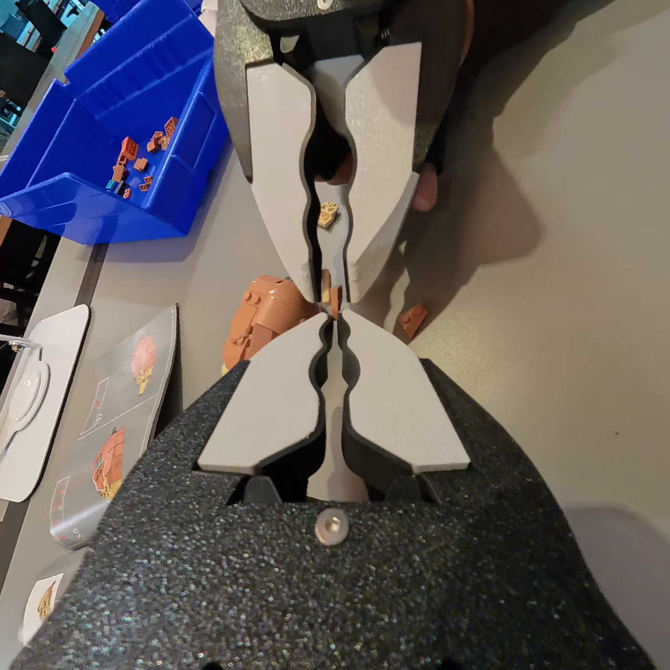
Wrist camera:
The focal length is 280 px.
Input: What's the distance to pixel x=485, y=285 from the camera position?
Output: about 6.0 inches
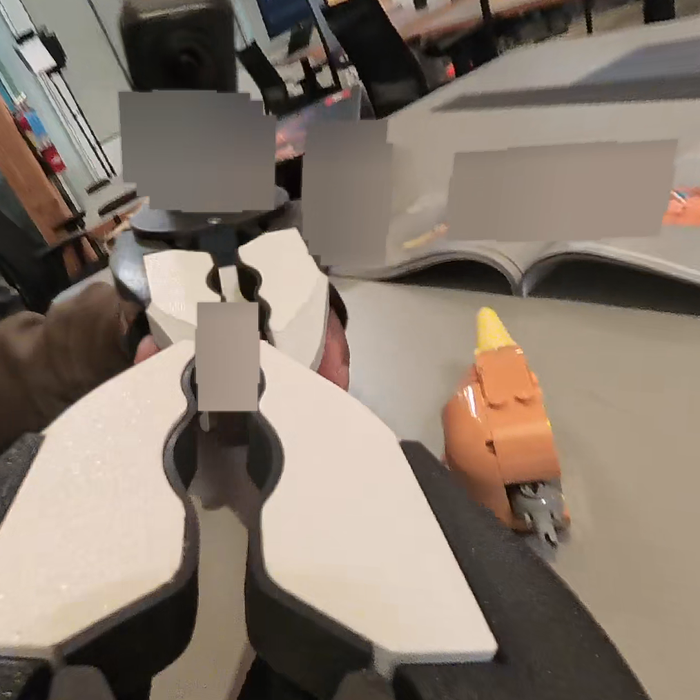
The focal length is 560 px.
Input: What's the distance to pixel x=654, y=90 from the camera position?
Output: about 21.5 inches
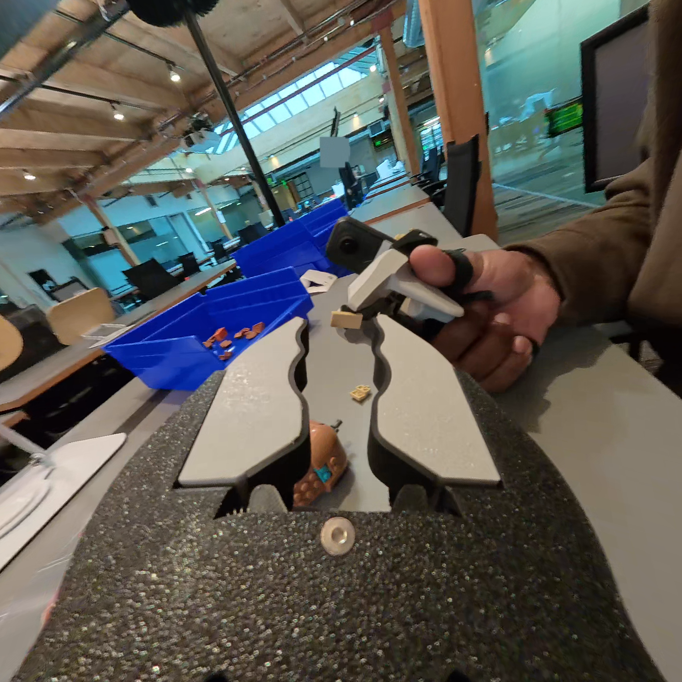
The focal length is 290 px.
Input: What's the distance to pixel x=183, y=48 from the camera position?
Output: about 141.4 inches
